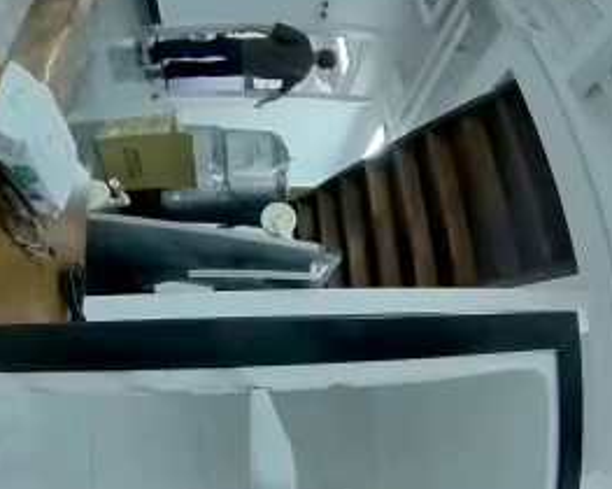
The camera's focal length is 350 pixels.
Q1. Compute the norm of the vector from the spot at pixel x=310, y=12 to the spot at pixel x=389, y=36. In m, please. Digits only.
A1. 0.81

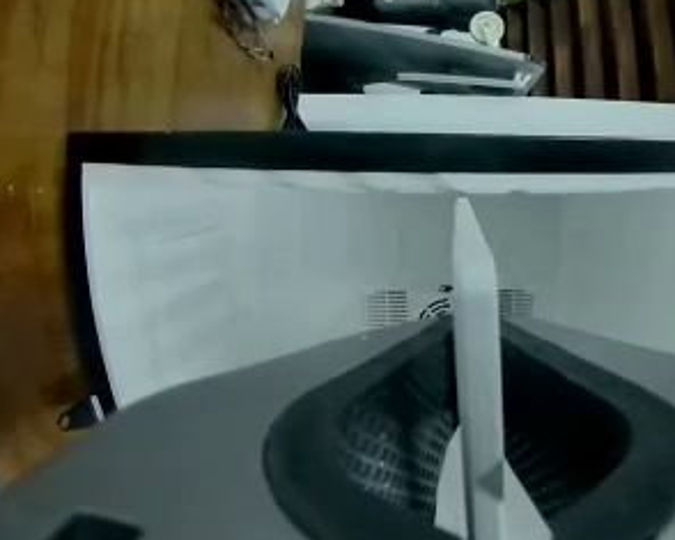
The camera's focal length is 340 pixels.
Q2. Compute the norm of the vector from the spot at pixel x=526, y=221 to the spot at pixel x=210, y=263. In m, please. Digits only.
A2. 0.36

